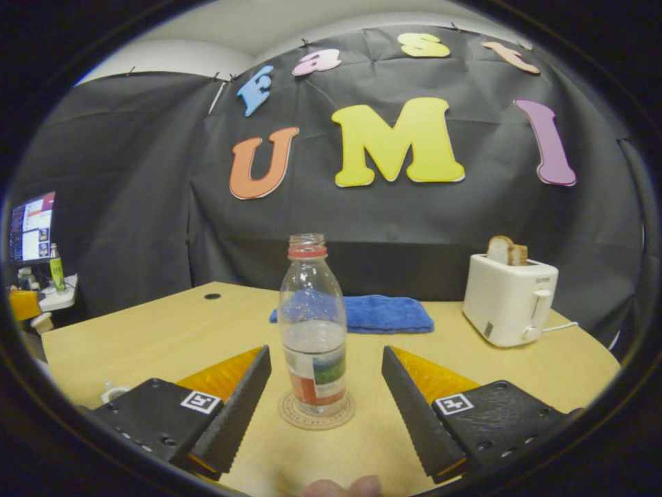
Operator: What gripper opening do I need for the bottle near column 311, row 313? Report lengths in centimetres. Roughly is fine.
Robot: 5 cm
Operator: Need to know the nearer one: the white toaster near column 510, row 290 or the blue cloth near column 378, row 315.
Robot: the white toaster
